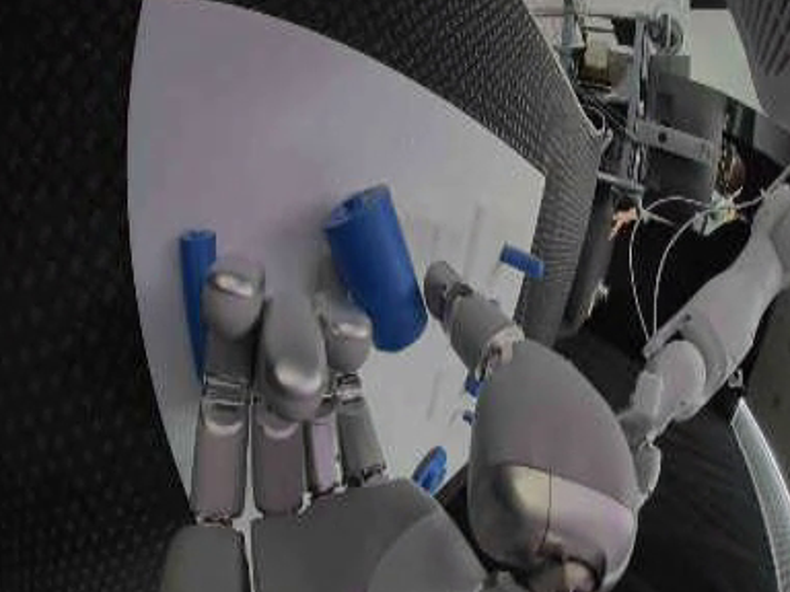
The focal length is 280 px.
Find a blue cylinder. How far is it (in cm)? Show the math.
Position in the image: (371, 255)
Edge pixels: (342, 282), (411, 260)
Size in the image = √((411 - 342)² + (282 - 260)²) = 72 px
Real size ≈ 3.3 cm
Distance = focal length × real size / size in the image = 280 × 3.3 / 72 = 12.8 cm
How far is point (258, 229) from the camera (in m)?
0.111
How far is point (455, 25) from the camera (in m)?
0.144
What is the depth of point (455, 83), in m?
0.162
